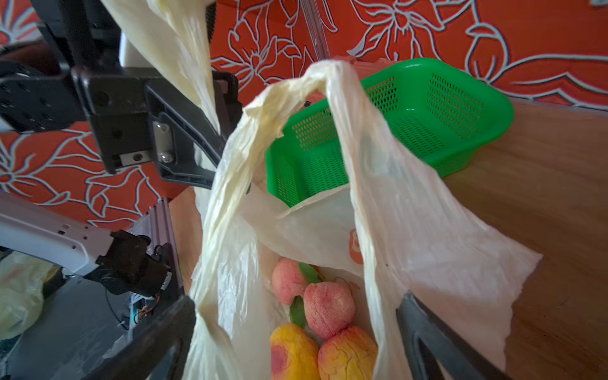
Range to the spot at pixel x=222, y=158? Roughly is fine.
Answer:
It's 10 cm away.
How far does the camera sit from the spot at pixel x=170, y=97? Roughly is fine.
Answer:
It's 13 cm away.
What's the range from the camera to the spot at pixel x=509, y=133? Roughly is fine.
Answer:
I'd estimate 37 cm.
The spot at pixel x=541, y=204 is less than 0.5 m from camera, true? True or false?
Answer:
True
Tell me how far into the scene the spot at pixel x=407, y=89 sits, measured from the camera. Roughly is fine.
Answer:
About 47 cm from the camera.
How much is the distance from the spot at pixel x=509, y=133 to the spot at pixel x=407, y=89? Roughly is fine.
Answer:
19 cm
